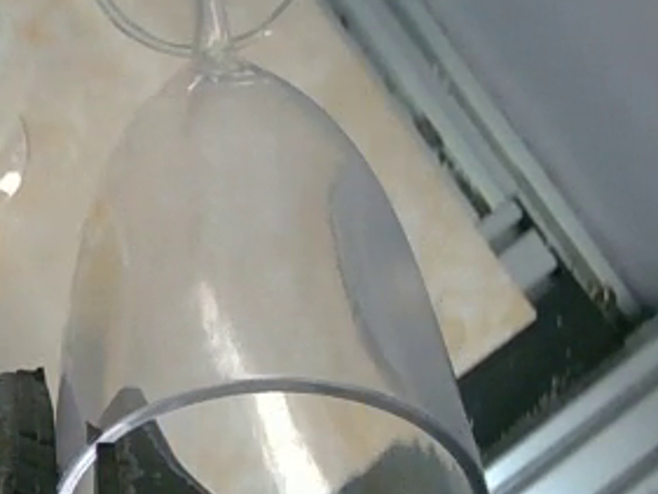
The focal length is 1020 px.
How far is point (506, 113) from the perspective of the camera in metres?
0.548

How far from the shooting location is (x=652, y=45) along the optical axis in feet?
1.486

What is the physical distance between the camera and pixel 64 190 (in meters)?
0.456

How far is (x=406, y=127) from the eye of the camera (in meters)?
0.506

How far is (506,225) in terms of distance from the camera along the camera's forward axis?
533 mm

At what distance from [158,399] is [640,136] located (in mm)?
411

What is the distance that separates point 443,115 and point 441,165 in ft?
0.079

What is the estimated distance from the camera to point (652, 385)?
20.78 inches

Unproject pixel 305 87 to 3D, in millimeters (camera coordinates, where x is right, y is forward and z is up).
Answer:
(-13, 494, 76)

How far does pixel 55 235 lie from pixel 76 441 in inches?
13.75

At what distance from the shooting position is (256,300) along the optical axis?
0.138m

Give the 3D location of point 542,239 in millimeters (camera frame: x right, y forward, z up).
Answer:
(101, 539, 3)

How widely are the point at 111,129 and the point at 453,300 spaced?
180 mm

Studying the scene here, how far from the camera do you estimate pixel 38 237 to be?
450 millimetres
